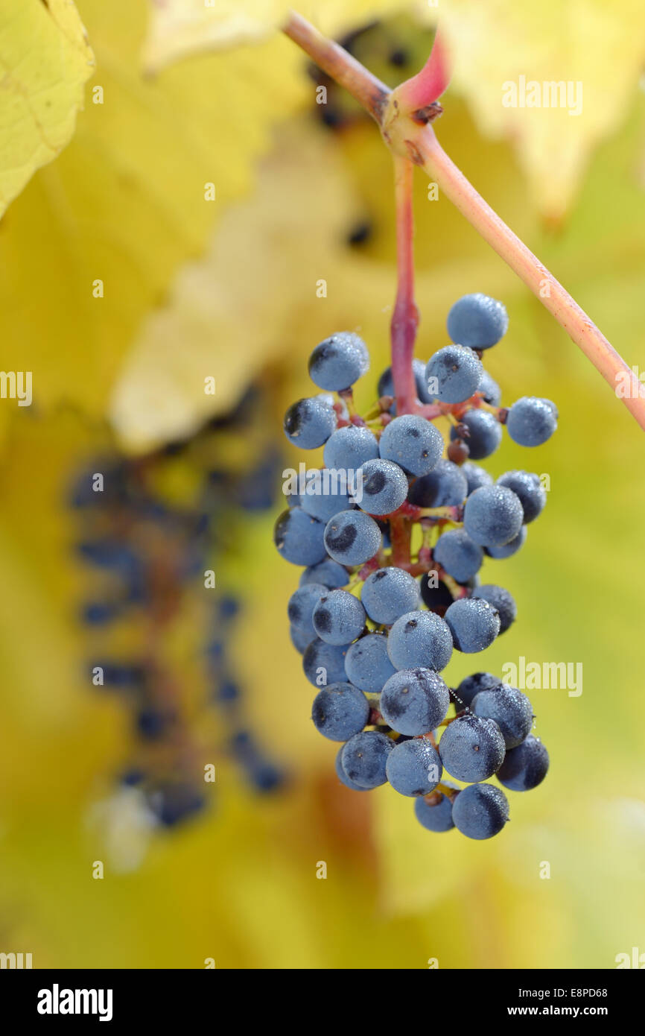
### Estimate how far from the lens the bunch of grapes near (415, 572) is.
25.9 centimetres

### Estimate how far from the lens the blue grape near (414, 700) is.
23.6 centimetres

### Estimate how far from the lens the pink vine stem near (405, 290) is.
25.8 centimetres

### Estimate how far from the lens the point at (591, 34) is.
27.6 centimetres

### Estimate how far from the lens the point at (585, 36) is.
27.5 centimetres

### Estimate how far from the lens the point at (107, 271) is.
37.7 centimetres

